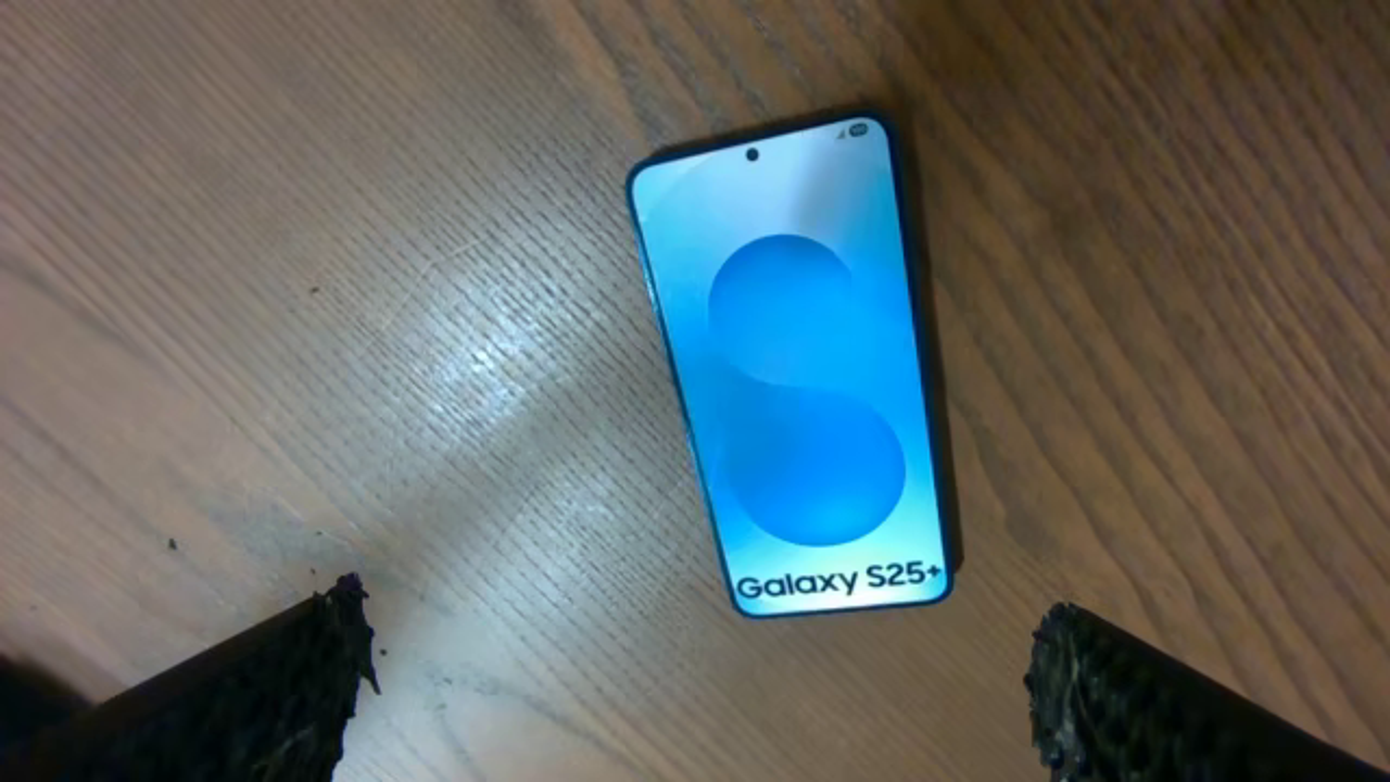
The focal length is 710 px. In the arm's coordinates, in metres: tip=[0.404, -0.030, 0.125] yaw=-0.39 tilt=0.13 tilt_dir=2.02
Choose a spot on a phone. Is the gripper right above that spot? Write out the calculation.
Phone: pixel (765, 209)
Where the gripper would land: (740, 352)
Error right in the image ≈ 0.005 m
Error up in the image ≈ 0.042 m
Image right, in the arm's axes = (cos(yaw), sin(yaw)) = (cos(-0.39), sin(-0.39)) = (0.925, -0.380)
Image up, in the arm's axes = (-sin(yaw), cos(yaw)) = (0.380, 0.925)
Move = error right * image right + error up * image up = 0.005 * (0.925, -0.380) + 0.042 * (0.380, 0.925) = (0.021, 0.037) m
Target = tip + move = (0.404, -0.030) + (0.021, 0.037) = (0.425, 0.007) m
Distance to move = sqrt(0.021^2 + 0.037^2) = 0.043 m
Lined up (within 0.02 m)? 0.043 >= 0.02, so no
